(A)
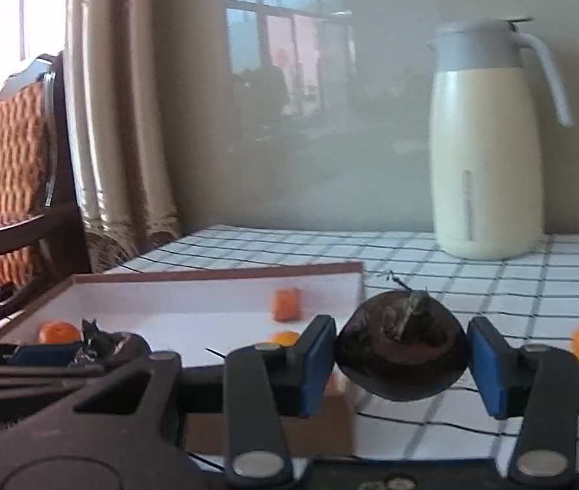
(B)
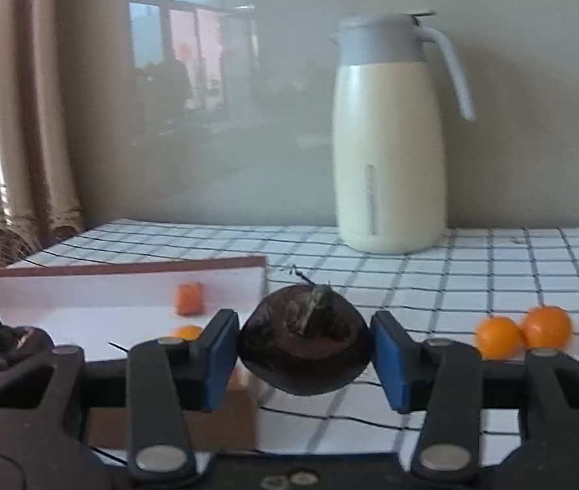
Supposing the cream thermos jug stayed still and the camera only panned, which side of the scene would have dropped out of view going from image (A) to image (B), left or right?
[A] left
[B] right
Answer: [A] left
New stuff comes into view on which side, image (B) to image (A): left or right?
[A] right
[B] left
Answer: [B] left
